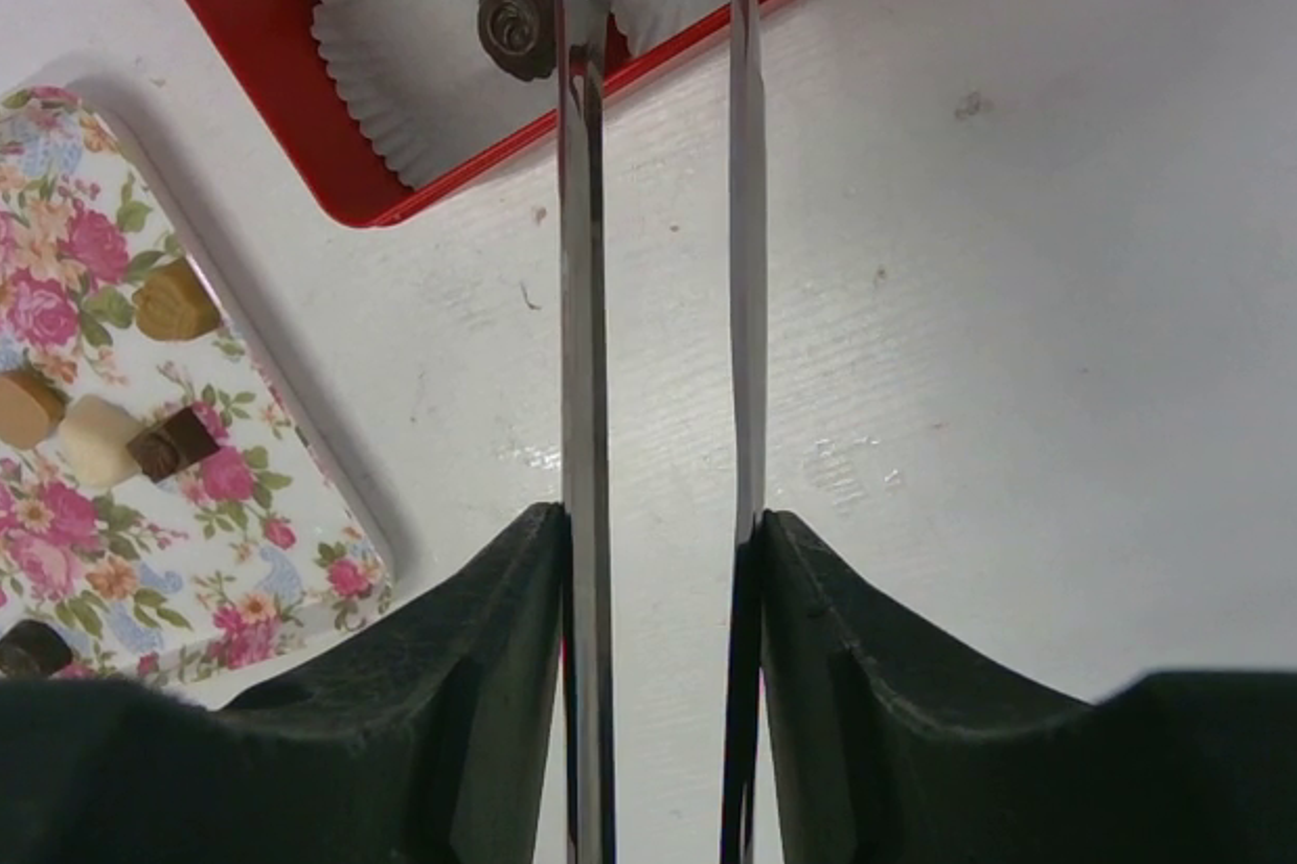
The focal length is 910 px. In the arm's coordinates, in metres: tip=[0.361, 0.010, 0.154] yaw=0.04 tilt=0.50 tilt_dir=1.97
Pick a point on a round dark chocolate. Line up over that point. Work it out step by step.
Round dark chocolate: at (515, 17)
Spot straight below the gripper: (754, 281)
Error right in the picture ≈ -0.065 m
Error up in the picture ≈ 0.075 m
Picture right, in the arm's axes = (cos(yaw), sin(yaw)) = (cos(0.04), sin(0.04)) = (0.999, 0.040)
Picture up, in the arm's axes = (-sin(yaw), cos(yaw)) = (-0.040, 0.999)
Move = error right × picture right + error up × picture up = -0.065 × (0.999, 0.040) + 0.075 × (-0.040, 0.999) = (-0.068, 0.072) m
New position = tip + move = (0.361, 0.010) + (-0.068, 0.072) = (0.293, 0.082) m
Length of the move = √((-0.068)² + 0.072²) = 0.099 m
Already lined up (within 0.02 m)? 0.099 ≥ 0.02, so no
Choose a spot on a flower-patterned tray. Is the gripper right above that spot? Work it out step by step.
Flower-patterned tray: at (187, 576)
Spot straight below the gripper: (754, 281)
Error right in the picture ≈ -0.228 m
Error up in the picture ≈ -0.136 m
Picture right, in the arm's axes = (cos(yaw), sin(yaw)) = (cos(0.04), sin(0.04)) = (0.999, 0.040)
Picture up, in the arm's axes = (-sin(yaw), cos(yaw)) = (-0.040, 0.999)
Move = error right × picture right + error up × picture up = -0.228 × (0.999, 0.040) + (-0.136) × (-0.040, 0.999) = (-0.222, -0.145) m
New position = tip + move = (0.361, 0.010) + (-0.222, -0.145) = (0.139, -0.135) m
Length of the move = √((-0.222)² + (-0.145)²) = 0.265 m
Lined up (within 0.02 m)? 0.265 ≥ 0.02, so no
